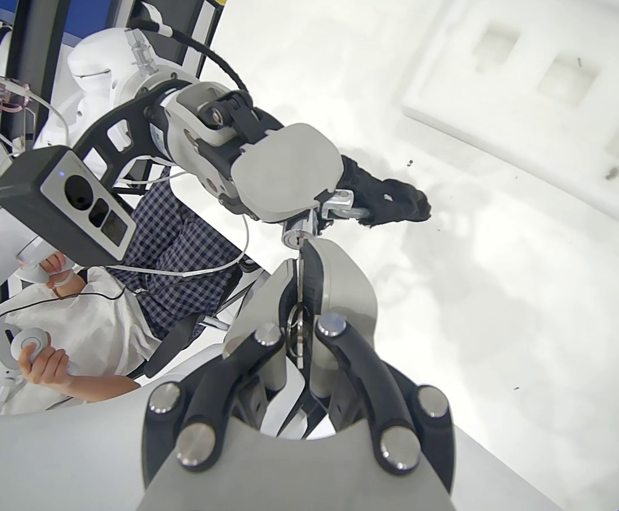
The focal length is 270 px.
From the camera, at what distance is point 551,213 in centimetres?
32.9

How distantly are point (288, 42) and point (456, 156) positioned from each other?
0.34m

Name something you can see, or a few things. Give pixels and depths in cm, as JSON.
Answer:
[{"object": "white foam tray", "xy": [549, 93], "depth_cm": 29.5}, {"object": "key", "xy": [300, 288], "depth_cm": 11.5}]

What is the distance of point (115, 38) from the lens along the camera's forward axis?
0.22 m

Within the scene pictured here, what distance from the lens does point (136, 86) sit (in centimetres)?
20.1

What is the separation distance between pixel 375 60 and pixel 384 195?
35.0 cm

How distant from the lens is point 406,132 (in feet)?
1.30

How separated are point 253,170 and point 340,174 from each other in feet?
0.15

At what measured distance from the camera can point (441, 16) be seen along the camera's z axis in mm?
349

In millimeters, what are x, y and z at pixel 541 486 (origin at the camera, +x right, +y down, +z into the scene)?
(349, 347, 363)

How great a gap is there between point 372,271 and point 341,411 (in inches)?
14.76

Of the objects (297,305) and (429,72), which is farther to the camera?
(429,72)

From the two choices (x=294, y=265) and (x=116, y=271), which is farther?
(x=116, y=271)

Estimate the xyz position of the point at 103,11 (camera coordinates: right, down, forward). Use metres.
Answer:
(-1.189, -1.411, 1.421)

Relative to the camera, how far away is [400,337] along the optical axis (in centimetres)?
43.9

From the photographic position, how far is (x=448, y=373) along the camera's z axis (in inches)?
16.16

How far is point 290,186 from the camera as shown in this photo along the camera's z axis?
0.461 feet

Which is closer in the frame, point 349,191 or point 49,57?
point 349,191
